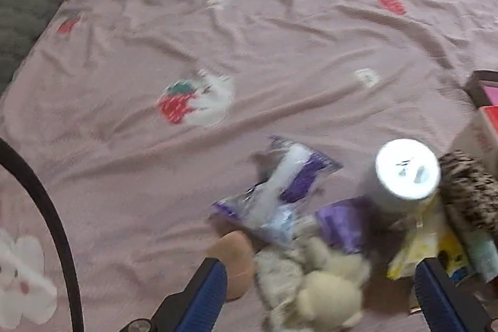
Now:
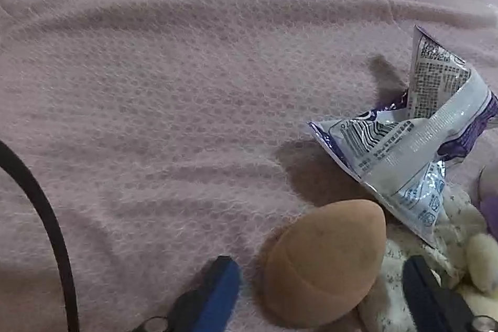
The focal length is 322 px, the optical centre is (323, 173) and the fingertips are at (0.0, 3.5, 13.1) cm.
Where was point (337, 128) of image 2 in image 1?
[230, 201]
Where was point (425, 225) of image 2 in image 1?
[285, 239]
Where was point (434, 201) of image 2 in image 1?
[285, 225]
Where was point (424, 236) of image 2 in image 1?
[286, 245]
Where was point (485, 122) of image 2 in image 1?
[312, 174]
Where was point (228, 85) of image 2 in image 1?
[179, 191]
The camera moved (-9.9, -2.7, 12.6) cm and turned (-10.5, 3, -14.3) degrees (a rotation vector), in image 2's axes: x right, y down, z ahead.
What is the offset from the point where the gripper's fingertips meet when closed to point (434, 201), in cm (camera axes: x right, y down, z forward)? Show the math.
Match in image 1: (285, 225)
Lens distortion: small
Without the rotation = (285, 225) rotated by (10.5, -3, 14.3) degrees = (264, 153)
Parallax in x = 264 - 434 = -170 px
Pixels from centre = 264 - 323 = -59 px
Depth = (focal length × move right - pixels from centre × move ahead) / parallax = (322 × (-9.9) - (-59) × 12.6) / (-170) = (-3187.8 - (-743.4)) / (-170) = -2444.4 / (-170) = 14.4 cm
Right of the camera ≈ 5.2 cm
Down from the camera ≈ 1.3 cm
Offset = (right, down, depth) - fingertips = (5.2, 1.3, 14.4) - (0.0, 3.5, 13.1) = (5.2, -2.2, 1.3) cm
Between the fingers? no
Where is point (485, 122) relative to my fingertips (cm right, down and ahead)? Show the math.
Match in image 1: (312, 174)
Lens distortion: too large to triangulate
Depth by eye ≈ 14.1 cm
Right of the camera ≈ 7.9 cm
Down from the camera ≈ -2.5 cm
Offset = (right, down, depth) - fingertips = (7.9, -2.5, 14.1) - (0.0, 3.5, 13.1) = (7.9, -6.0, 1.0) cm
Between the fingers? no
